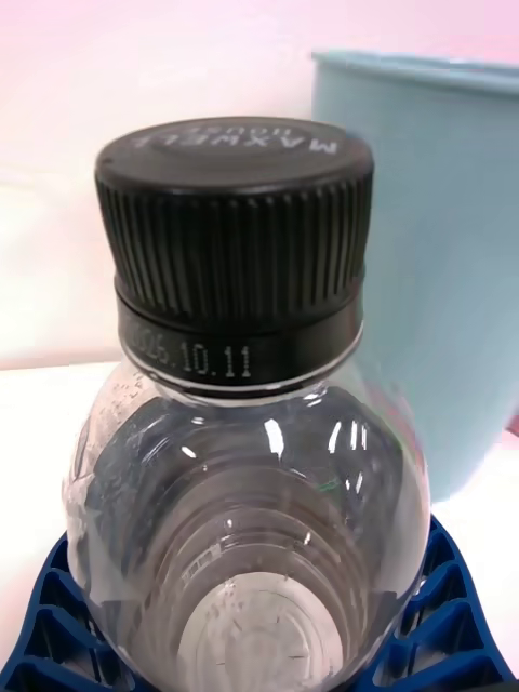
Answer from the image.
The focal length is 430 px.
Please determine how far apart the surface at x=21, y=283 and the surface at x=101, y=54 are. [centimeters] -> Approximately 15.6 cm.
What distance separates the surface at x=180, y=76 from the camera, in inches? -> Approximately 9.6 in.
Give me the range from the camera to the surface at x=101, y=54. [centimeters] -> Approximately 23.0 cm.
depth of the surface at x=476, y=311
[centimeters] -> Approximately 17.5 cm.
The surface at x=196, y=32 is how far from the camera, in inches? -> Approximately 9.2 in.
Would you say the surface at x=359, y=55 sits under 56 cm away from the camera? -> Yes.
